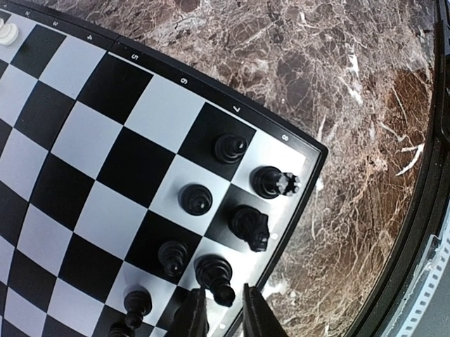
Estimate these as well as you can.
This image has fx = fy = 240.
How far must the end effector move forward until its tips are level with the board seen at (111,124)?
5.2 centimetres
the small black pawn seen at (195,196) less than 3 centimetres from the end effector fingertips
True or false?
False
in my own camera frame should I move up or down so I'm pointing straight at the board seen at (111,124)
Up
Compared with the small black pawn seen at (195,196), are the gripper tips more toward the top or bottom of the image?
Bottom
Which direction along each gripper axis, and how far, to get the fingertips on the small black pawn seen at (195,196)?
1.4 centimetres to the left, then 2.7 centimetres up, then 3.8 centimetres forward
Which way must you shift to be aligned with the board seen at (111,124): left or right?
Left
